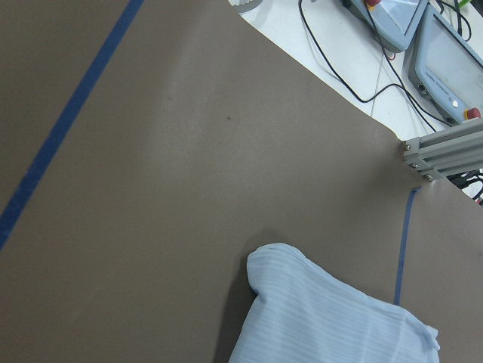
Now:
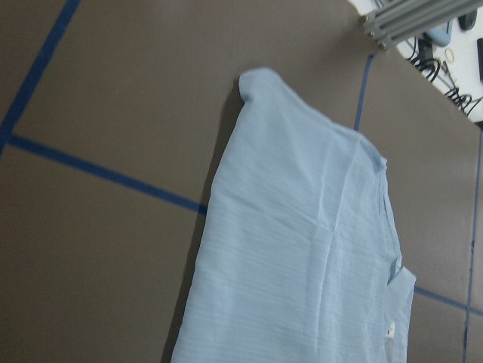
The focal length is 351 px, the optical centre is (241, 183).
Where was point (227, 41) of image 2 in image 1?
[233, 213]
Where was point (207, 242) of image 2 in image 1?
out of view
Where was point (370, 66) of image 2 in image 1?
[412, 205]
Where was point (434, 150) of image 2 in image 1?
out of view
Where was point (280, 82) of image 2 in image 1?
[301, 258]
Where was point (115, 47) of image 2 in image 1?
[76, 253]
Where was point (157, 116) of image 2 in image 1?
[129, 341]
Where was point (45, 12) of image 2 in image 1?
out of view
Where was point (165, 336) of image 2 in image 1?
out of view
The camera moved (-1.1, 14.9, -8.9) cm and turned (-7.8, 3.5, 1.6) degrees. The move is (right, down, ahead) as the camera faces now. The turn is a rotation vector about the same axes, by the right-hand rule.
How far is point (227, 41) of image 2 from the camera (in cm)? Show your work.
Match in image 1: (233, 213)
Lens distortion: small
Without the rotation = (233, 213) rotated by (7.8, -3.5, -1.6) degrees = (212, 166)
Shift in y = 166 - 41 = 125 px
Pixels from centre = 166 - 183 = -17 px
Depth = (focal length × move down - pixels from centre × move ahead) / shift = (351 × 14.9 - (-17) × (-8.9)) / 125 = (5229.9 - 151.3) / 125 = 5078.6 / 125 = 40.6 cm
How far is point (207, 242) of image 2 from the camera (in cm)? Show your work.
Match in image 1: out of view, so can't triangulate
Depth by eye ≈ 36.7 cm
